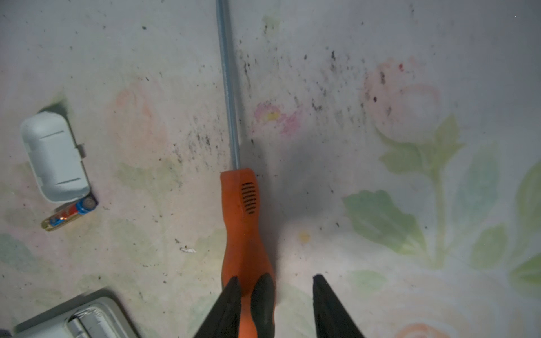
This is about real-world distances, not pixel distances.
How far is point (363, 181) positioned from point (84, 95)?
0.185 meters

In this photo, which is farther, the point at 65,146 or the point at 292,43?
the point at 65,146

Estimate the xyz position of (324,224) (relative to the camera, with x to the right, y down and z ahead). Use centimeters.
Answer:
(3.0, 2.7, 11.7)

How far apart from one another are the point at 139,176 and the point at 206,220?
0.180 ft

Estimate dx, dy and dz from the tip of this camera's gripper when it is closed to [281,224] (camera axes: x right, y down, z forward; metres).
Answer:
(0.005, -0.023, 0.026)

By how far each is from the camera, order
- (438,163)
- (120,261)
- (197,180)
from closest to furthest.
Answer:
(438,163) < (197,180) < (120,261)

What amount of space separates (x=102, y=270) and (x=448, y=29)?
264 mm

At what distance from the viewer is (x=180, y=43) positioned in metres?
0.111

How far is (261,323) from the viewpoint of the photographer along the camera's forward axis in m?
0.094

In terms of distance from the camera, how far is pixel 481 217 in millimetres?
103

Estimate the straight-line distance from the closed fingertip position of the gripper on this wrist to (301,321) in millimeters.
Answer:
59

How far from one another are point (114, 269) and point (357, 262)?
0.179 meters

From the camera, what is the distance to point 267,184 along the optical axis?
118 millimetres

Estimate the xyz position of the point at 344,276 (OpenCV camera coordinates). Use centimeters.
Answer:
(4.4, 5.8, 12.0)

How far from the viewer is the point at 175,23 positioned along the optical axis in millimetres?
110

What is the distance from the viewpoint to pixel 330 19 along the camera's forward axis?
98mm

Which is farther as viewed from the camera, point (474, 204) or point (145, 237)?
point (145, 237)

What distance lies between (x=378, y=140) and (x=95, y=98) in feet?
0.588

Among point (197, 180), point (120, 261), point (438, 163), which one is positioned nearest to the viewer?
point (438, 163)

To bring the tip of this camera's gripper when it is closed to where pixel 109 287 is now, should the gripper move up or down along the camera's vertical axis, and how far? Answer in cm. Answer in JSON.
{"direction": "down", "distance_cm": 3.2}

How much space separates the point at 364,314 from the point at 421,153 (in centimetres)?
9.9

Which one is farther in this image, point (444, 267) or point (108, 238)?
point (108, 238)

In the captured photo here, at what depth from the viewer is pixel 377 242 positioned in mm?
114

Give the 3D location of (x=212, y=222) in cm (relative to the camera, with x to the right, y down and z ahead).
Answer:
(-4.2, 2.8, 12.8)

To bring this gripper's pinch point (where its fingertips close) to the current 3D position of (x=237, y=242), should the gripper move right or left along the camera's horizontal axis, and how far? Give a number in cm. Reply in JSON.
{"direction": "left", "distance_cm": 1.9}

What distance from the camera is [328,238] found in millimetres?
118

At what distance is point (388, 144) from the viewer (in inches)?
4.09
